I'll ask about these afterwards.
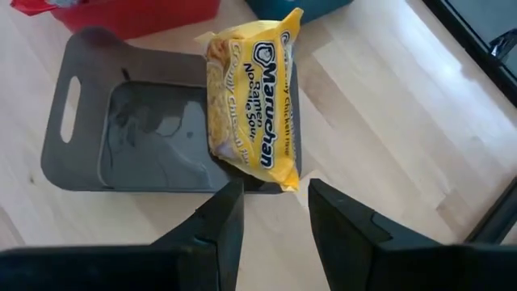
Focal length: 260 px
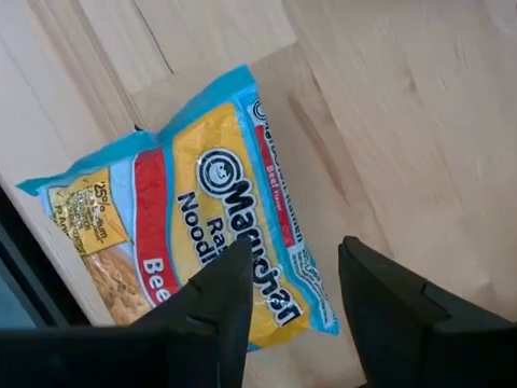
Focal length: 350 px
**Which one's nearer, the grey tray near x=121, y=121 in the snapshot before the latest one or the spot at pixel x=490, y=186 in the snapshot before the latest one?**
The grey tray near x=121, y=121 in the snapshot before the latest one.

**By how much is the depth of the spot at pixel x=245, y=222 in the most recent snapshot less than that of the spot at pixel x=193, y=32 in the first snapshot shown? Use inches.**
6.1 inches.

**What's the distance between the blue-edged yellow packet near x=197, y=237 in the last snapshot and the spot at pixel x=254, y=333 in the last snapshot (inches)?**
2.2 inches.

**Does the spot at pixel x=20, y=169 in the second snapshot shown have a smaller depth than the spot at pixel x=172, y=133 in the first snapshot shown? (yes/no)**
Yes.

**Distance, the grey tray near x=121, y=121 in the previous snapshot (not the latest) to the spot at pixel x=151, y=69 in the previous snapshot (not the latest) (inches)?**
2.5 inches.

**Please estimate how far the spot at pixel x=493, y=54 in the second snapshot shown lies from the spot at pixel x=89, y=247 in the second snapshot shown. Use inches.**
8.8 inches.

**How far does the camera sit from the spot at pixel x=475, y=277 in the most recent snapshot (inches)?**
8.0 inches.

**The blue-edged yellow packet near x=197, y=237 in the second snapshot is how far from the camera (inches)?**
6.3 inches.

